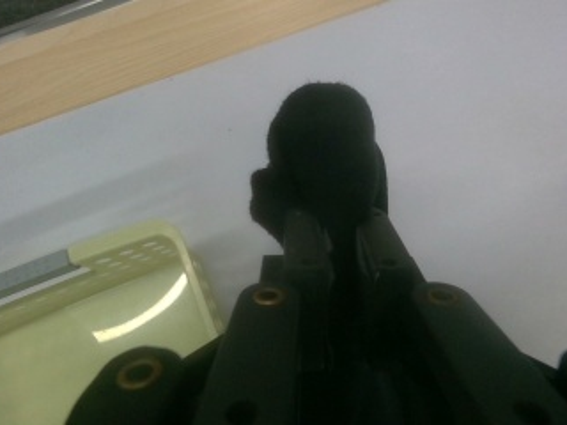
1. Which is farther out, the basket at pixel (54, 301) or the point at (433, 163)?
the point at (433, 163)
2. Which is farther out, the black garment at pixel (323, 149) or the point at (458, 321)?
the black garment at pixel (323, 149)
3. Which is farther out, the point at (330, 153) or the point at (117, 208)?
the point at (117, 208)
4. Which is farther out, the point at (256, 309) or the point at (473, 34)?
the point at (473, 34)
